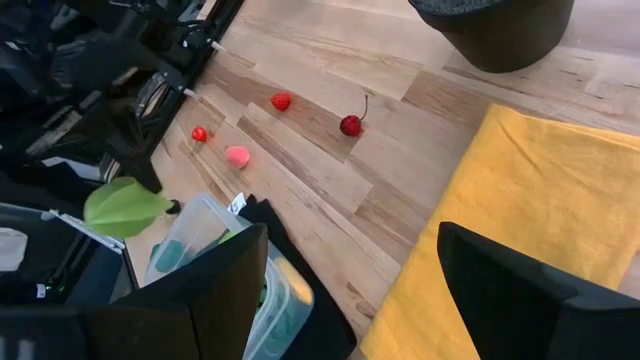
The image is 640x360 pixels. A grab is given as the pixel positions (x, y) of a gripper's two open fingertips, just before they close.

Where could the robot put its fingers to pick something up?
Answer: [[275, 116], [294, 89]]

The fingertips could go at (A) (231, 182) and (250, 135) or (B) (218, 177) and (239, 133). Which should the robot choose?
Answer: A

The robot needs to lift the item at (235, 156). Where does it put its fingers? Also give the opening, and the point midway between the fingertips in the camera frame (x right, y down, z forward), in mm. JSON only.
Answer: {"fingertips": [[234, 174], [249, 143]], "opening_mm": 50, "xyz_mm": [-121, -31, 461]}

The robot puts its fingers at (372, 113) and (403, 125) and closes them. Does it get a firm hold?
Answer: No

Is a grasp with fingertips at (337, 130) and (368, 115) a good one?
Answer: Yes

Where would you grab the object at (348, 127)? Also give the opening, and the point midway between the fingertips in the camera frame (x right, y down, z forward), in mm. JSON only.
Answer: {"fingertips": [[352, 109], [353, 149]], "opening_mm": 51, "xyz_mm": [28, -58, 359]}

